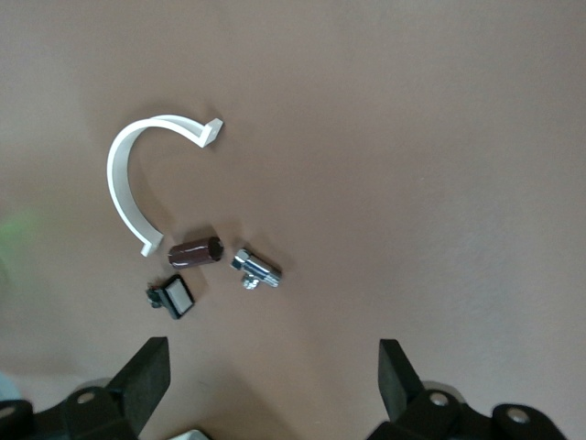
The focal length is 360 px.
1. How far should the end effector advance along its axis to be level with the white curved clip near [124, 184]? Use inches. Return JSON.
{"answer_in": 10.4}
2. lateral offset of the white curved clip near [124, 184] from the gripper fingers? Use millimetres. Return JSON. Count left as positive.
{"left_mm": 194}
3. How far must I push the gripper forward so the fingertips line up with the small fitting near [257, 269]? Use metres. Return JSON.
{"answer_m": 0.240}
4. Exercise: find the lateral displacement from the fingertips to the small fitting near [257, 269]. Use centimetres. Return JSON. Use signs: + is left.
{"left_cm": 3.4}
